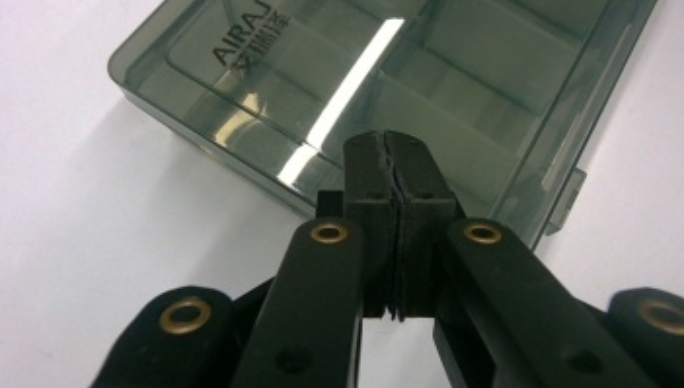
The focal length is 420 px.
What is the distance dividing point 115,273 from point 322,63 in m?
0.109

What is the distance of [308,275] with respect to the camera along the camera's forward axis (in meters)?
0.067

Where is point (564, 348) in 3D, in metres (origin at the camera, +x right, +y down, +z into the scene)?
(0.028, 0.019, 0.052)

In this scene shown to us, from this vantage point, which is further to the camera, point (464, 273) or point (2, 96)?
point (2, 96)

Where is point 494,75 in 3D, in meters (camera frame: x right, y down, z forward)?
(0.066, -0.051, 0.180)

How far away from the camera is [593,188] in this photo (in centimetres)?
17.8

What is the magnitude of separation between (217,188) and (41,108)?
0.079 metres

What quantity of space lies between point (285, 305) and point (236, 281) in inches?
4.12

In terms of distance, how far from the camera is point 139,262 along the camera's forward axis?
6.27 inches

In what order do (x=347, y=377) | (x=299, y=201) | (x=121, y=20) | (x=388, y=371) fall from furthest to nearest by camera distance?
(x=121, y=20) → (x=388, y=371) → (x=299, y=201) → (x=347, y=377)

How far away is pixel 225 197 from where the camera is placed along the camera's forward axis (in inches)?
6.59

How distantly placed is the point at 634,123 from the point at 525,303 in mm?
173

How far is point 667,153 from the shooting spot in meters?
0.185

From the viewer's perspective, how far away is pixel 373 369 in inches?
6.09

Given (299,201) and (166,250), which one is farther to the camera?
(166,250)

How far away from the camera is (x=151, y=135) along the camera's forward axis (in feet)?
0.563

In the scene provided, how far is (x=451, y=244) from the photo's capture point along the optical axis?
75mm

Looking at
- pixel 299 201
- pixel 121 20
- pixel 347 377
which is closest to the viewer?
pixel 347 377

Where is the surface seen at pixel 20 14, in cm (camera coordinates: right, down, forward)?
(-13.7, -7.7, 18.1)

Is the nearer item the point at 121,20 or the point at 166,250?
the point at 166,250

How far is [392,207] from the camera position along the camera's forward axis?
0.085 metres

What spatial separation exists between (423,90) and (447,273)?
122mm
